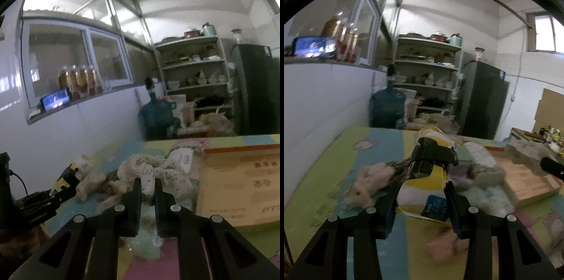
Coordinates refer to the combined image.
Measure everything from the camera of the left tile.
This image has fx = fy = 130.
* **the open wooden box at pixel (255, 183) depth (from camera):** 19 centimeters.
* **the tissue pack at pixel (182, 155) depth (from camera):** 28 centimeters.
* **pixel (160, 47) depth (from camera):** 165 centimeters.
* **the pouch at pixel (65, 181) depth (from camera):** 19 centimeters.
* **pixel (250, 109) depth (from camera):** 128 centimeters.
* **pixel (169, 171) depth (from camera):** 14 centimeters.
